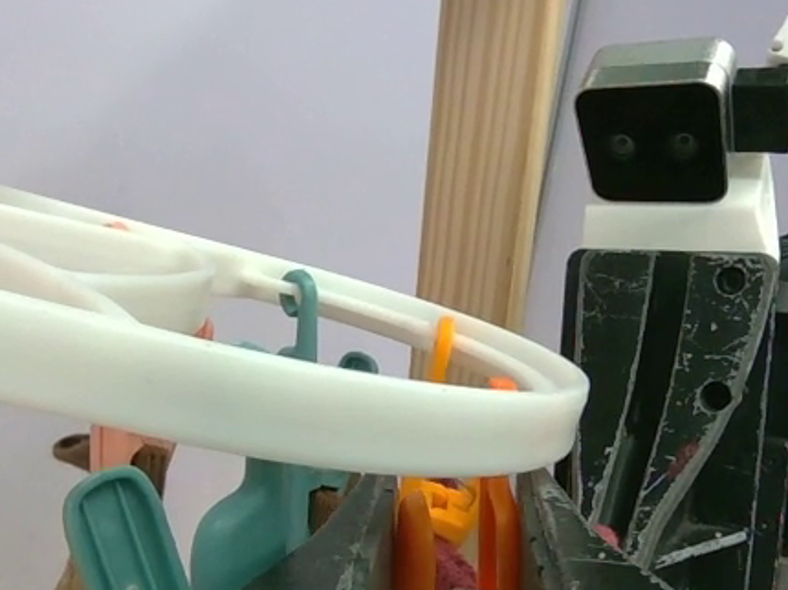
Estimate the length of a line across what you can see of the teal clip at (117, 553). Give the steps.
Actual size ≈ 1.4 cm
Edges: (76, 567), (171, 535)
Size in pixels = √((171 - 76)² + (567 - 535)²) = 100 px
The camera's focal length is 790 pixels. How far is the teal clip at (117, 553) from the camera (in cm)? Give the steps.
Distance = focal length · actual size / size in pixels = 790 · 1.4 / 100 = 11.1 cm
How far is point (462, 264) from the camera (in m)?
0.326
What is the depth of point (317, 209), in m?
0.664
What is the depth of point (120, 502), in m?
0.117
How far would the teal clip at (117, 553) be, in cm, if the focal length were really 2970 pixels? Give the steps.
Distance = focal length · actual size / size in pixels = 2970 · 1.4 / 100 = 41.6 cm
